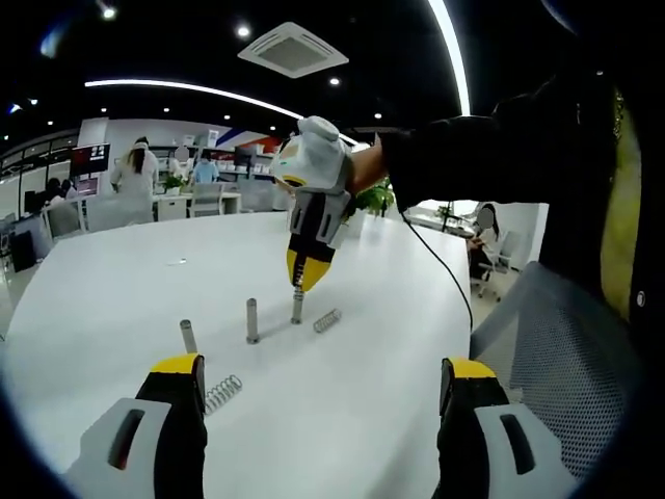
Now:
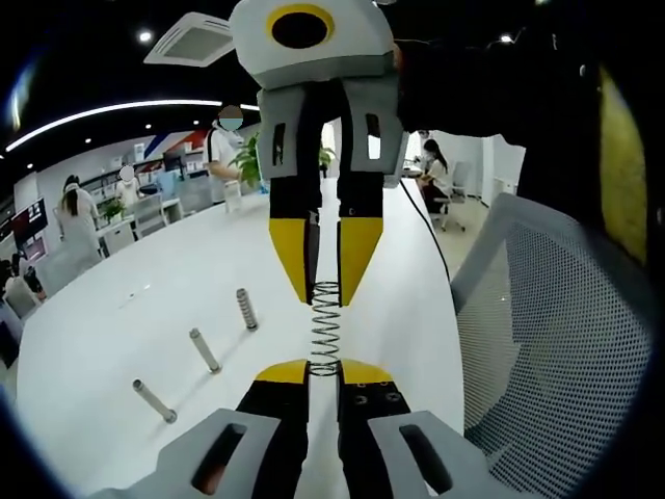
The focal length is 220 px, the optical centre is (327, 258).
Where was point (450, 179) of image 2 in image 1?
[498, 247]
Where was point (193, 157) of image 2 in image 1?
[262, 160]
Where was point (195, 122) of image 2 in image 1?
[272, 128]
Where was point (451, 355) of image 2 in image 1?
hidden
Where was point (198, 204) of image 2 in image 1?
[257, 205]
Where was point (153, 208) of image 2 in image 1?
[212, 194]
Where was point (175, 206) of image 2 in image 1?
[233, 199]
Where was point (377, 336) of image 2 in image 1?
[399, 356]
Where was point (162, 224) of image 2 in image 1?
[217, 211]
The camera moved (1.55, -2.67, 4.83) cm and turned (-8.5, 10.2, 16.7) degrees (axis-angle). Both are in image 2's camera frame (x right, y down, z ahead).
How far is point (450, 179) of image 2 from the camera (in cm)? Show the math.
In image 1: (498, 247)
Lens distortion: too large to triangulate
Depth by eye: about 239.4 cm
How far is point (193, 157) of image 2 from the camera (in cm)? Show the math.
In image 1: (262, 160)
Lens distortion: too large to triangulate
Depth by eye: about 417.9 cm
